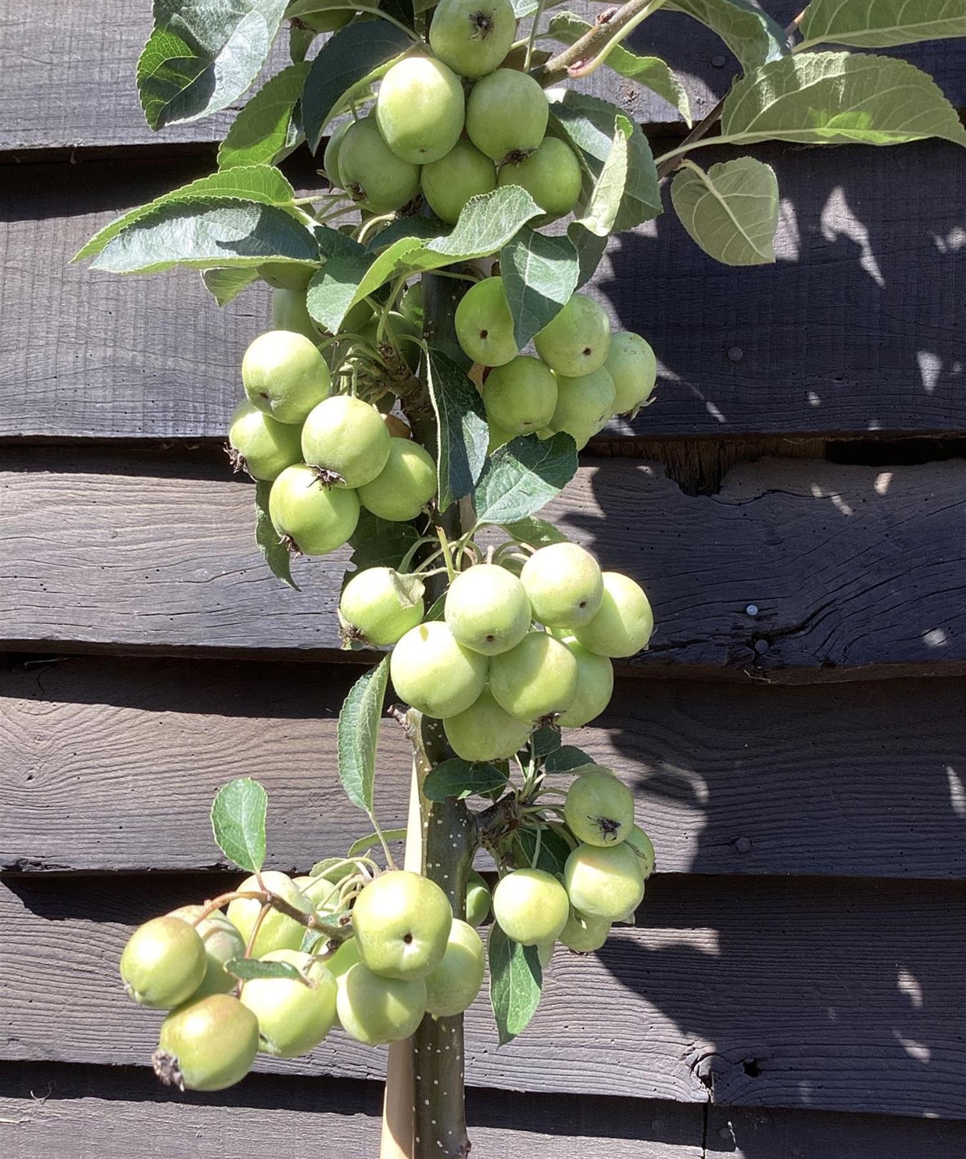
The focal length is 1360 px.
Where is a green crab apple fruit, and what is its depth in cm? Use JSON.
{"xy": [292, 1005], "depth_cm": 59.8}
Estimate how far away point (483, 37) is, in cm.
62.8
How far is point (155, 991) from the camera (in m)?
0.568
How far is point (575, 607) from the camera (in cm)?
62.0
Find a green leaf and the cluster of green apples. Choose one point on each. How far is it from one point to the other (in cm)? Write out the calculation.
Green leaf: pixel (209, 237), depth ≈ 62.0 cm
Cluster of green apples: pixel (319, 982), depth ≈ 61.2 cm
Offset across the image ≈ 34.1 cm
Depth offset = 62.0 − 61.2 = 0.8 cm
Total distance = √(offset across the image² + depth offset²) = √(34.1² + 0.8²) = 34.1 cm
